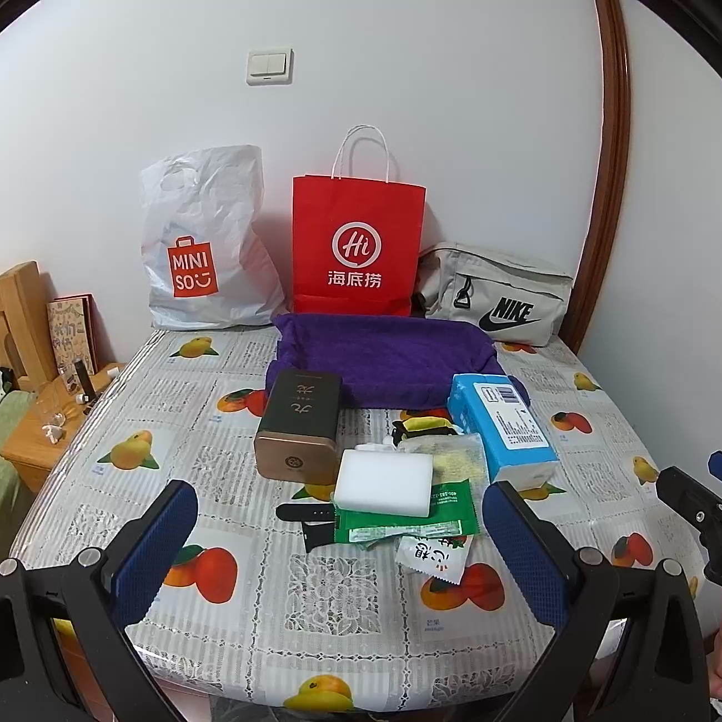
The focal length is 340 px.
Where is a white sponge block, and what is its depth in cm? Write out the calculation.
Location: (381, 482)
Edges: (337, 479), (430, 486)
Size in pixels = sqrt((430 - 337)^2 + (486 - 479)^2) = 93 px
True size: about 7.9 cm
Distance from the camera = focal length * true size / size in pixels = 340 * 7.9 / 93 = 28.9 cm
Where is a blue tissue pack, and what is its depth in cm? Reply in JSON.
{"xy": [486, 404], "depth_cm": 38.6}
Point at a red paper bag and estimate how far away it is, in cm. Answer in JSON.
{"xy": [357, 229], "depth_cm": 54.4}
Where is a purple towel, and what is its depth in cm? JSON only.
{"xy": [391, 362], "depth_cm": 54.4}
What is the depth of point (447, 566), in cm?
25.4
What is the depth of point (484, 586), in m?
0.260
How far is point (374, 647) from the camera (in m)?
0.214
